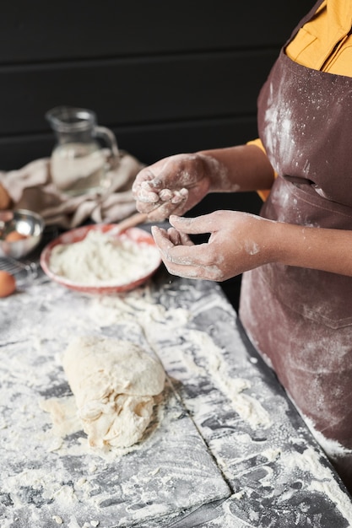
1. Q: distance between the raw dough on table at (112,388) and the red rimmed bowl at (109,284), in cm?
32.2 centimetres.
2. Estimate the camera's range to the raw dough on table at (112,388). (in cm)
129.3 centimetres.
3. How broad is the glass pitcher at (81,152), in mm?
147 millimetres.
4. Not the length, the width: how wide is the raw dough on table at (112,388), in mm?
171 millimetres.
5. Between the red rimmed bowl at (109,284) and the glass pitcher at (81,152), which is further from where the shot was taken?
The glass pitcher.
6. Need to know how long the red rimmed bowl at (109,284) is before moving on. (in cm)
22.9 centimetres.
